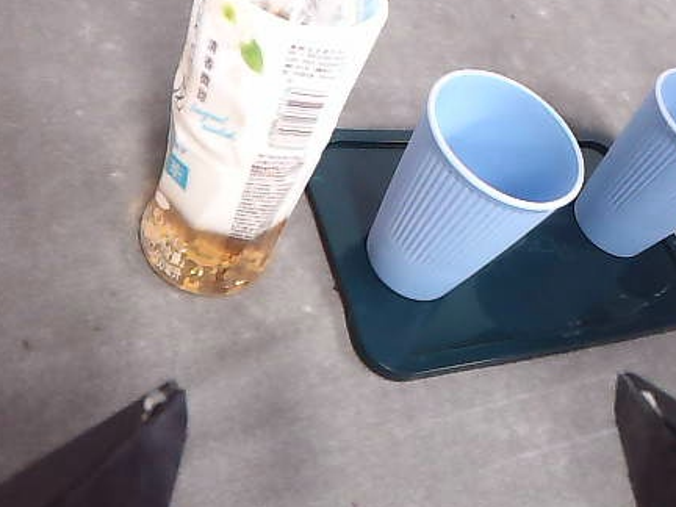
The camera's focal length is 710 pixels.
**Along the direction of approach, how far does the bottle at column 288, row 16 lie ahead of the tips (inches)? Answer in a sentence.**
Along the tool axis, the bottle at column 288, row 16 sits beyond the tool tip by 5.4in.

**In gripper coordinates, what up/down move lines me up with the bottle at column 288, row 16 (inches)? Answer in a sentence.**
The up/down move of the end effector in its own frame that lines it up with the bottle at column 288, row 16 is 2.1in up.

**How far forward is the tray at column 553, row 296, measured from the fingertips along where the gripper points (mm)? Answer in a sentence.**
Along the tool axis, the tray at column 553, row 296 sits beyond the tool tip by 303mm.

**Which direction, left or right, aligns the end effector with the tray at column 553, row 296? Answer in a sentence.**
Relative to the gripper, the tray at column 553, row 296 is on the right.

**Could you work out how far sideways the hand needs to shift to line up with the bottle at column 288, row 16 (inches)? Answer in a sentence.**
The left/right gap between the gripper fingers and the bottle at column 288, row 16 measures 1.5in left.

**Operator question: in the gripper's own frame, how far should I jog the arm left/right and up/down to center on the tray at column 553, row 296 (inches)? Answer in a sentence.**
The alignment correction needed for the tray at column 553, row 296 in the tool frame is 3.7in right and 5.1in down.

